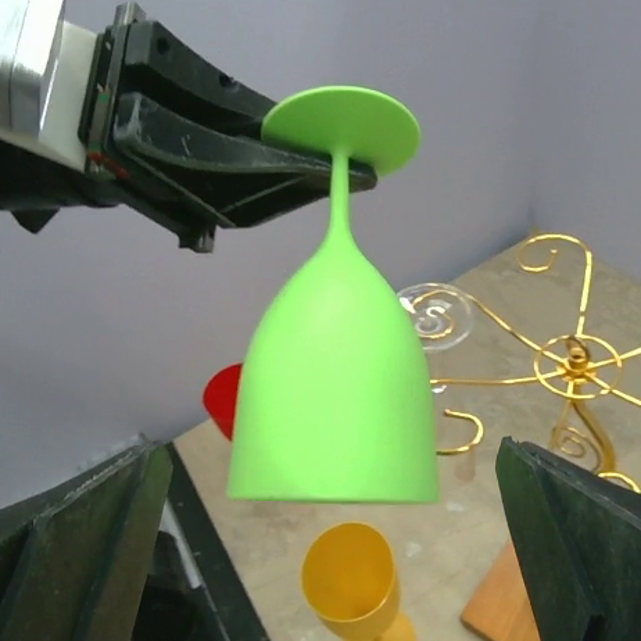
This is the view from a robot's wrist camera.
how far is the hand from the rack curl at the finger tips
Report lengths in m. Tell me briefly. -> Roughly 0.305m.
